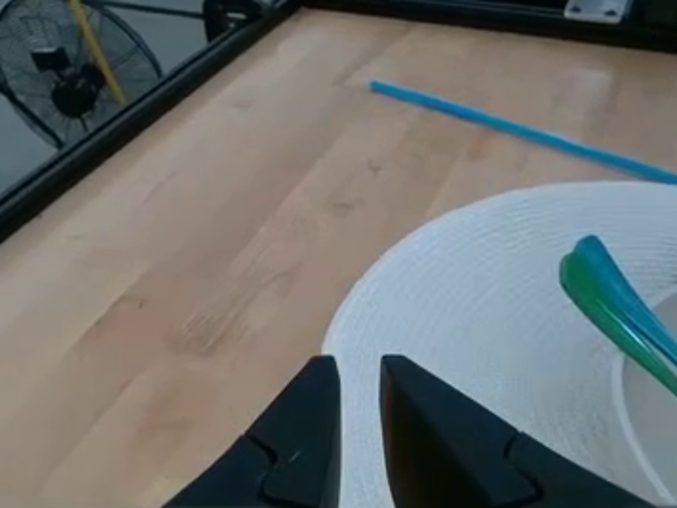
sideways offset of the thin blue stick @ column 653, row 174 from fingertips (mm): right by 233
the thin blue stick @ column 653, row 174 distance along gripper axis (mm): 321
